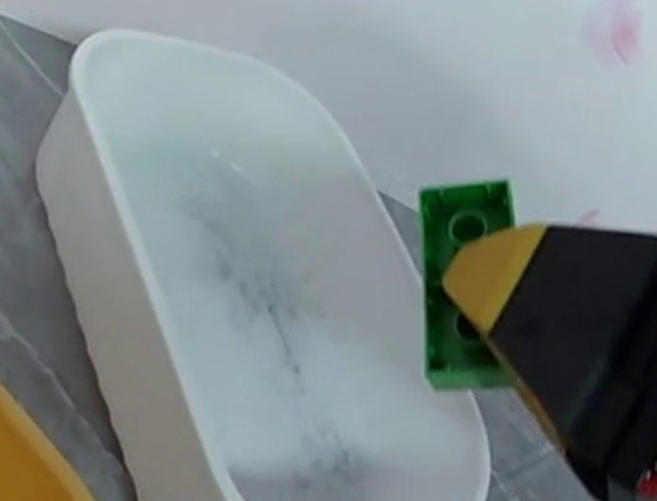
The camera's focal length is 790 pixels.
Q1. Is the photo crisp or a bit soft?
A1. A bit soft and blurry

Q2. Could you estimate how much farther the point at (590, 183) is from the camera than the point at (15, 339)? Answer in a sentence.
A2. Taking the point at (15, 339) as the reference, the point at (590, 183) is farther away by 28.6 cm.

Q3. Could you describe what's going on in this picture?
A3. A black and yellow gripper reaches in from the right, with a green toy brick at its tip. Beside it, a white container with rounded corners sits on a grey surface. Part of something yellow shows in the lower left corner.

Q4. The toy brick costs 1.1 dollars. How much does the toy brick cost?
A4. 1.1 dollars

Q5. Let me know whether the white container located at (95, 243) is farther from the camera than 50 cm. Write 1 for yes and 0 for no.
A5. 0

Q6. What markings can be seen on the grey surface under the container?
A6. It has thin, pale, vein-like lines running across it.

Q7. Depth order question: does the point at (237, 339) come after the point at (533, 103) going away from the camera? Write 1 for yes and 0 for no.
A7. 0

